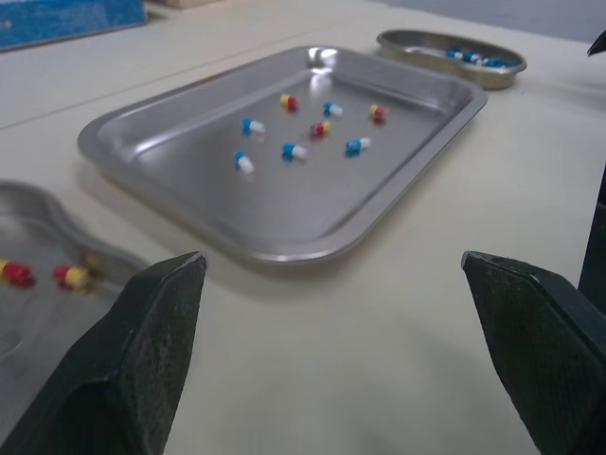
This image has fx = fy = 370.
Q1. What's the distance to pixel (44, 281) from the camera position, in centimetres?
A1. 17.8 centimetres

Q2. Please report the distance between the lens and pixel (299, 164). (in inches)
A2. 10.8 inches

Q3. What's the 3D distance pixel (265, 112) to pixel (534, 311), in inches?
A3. 12.0 inches

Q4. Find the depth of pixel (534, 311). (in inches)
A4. 2.8 inches

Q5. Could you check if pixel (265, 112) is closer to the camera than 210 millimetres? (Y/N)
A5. N

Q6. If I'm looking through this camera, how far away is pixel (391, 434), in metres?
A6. 0.132 metres

